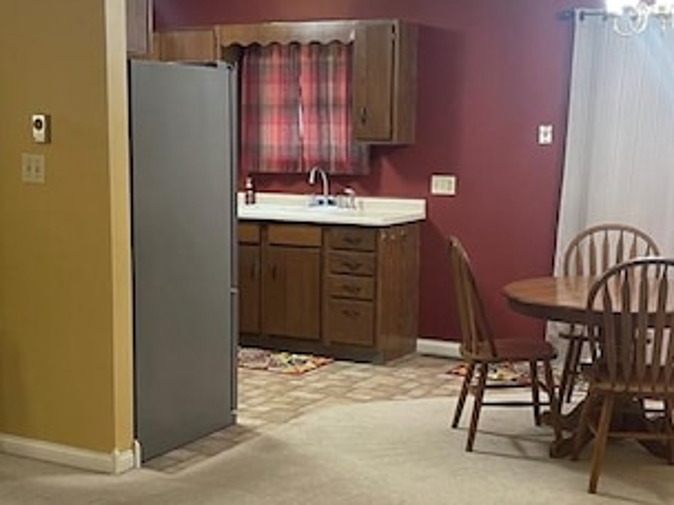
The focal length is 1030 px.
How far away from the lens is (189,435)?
14.4ft

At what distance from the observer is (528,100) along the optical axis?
5.93m

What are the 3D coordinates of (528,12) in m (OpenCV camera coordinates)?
(1.09, -1.36, 5.87)

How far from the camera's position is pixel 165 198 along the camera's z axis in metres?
4.15

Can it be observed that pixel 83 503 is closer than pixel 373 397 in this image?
Yes

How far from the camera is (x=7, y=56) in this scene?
403 cm

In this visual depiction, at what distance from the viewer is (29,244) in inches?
160

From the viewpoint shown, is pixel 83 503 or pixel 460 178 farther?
pixel 460 178

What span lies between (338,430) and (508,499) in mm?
1054

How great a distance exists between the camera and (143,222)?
4.05 meters

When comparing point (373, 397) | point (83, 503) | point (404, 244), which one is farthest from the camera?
point (404, 244)

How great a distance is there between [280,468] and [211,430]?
0.58 m

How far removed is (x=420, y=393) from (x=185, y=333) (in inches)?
59.1

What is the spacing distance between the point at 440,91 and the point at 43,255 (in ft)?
9.62

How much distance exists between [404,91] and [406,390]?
1845mm

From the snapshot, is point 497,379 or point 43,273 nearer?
point 43,273

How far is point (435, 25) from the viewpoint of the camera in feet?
20.2

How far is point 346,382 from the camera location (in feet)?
18.1

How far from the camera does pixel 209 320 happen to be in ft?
14.6

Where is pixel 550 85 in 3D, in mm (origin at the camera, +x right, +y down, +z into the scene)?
(1212, -945, 5856)

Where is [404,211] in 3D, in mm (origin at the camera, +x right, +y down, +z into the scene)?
(416, -250, 6351)

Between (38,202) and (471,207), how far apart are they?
2.90 metres

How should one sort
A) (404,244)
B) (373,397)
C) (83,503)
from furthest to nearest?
1. (404,244)
2. (373,397)
3. (83,503)
